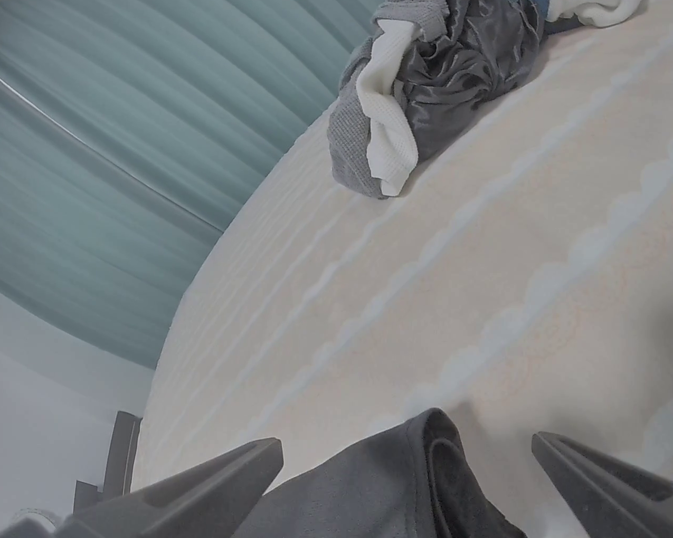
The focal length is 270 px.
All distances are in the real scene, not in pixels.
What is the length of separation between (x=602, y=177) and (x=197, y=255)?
1965mm

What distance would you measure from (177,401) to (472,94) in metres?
0.70

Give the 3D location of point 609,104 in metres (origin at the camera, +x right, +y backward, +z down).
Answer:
(0.168, -0.110, -0.118)

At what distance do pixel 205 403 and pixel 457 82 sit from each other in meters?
0.48

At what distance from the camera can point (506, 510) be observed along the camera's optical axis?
0.205 feet

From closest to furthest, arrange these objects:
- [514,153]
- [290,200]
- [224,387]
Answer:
1. [514,153]
2. [224,387]
3. [290,200]

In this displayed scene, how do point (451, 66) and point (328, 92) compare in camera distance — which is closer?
point (451, 66)

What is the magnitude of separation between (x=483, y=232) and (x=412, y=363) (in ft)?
0.28

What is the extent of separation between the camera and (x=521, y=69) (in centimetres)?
18.1

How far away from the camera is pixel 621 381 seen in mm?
56

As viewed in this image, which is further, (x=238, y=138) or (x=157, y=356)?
(x=157, y=356)

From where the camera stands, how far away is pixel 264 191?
0.94 meters

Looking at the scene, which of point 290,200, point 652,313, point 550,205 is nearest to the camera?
point 652,313

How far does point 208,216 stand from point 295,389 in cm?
165.1

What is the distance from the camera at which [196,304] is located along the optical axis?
2.920ft

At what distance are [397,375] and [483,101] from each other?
24.8 centimetres

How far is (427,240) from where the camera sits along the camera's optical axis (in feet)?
0.58

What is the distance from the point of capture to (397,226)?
212mm

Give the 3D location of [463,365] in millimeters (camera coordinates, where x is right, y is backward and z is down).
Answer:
(57, -111, 44)

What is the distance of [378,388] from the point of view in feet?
0.47

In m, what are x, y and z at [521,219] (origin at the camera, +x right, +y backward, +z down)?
(0.098, -0.126, -0.030)

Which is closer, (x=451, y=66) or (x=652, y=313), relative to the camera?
(x=652, y=313)

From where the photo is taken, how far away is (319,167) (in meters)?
0.51
